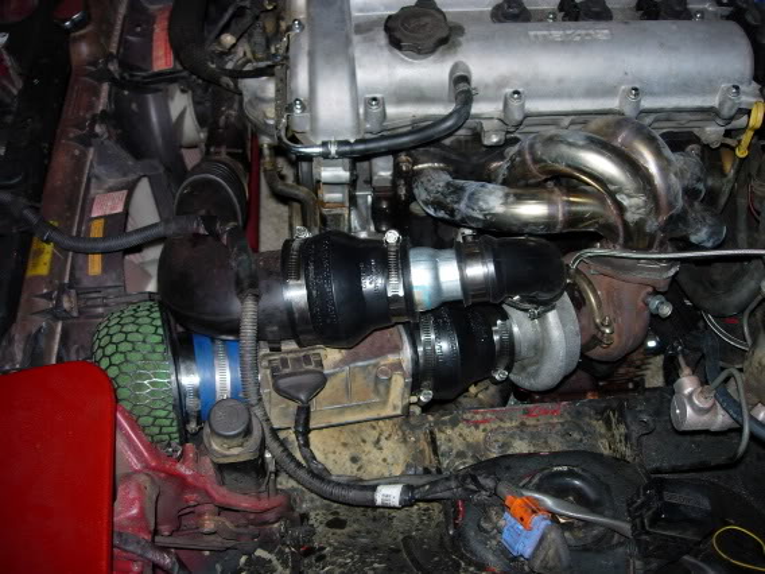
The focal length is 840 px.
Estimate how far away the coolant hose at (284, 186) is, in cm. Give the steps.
Opposite edges: (262, 157), (319, 224)
Real span ≈ 9.9 cm
Apparent span = √((319 - 262)² + (224 - 157)²) = 88 px
Depth = focal length · real span / apparent span = 840 · 9.9 / 88 = 94.5 cm
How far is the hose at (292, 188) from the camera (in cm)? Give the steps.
Opposite edges: (262, 157), (319, 224)
Real span ≈ 9.9 cm
Apparent span = √((319 - 262)² + (224 - 157)²) = 88 px
Depth = focal length · real span / apparent span = 840 · 9.9 / 88 = 94.5 cm
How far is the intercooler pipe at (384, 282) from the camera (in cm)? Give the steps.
Opposite edges: (156, 287), (562, 287)
Real span ≈ 36.8 cm
Apparent span = 562 - 156 = 406 px
Depth = focal length · real span / apparent span = 840 · 36.8 / 406 = 76.1 cm
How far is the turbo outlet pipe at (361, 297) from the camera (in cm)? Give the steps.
Opposite edges: (158, 287), (564, 287)
Real span ≈ 36.7 cm
Apparent span = 564 - 158 = 406 px
Depth = focal length · real span / apparent span = 840 · 36.7 / 406 = 75.9 cm
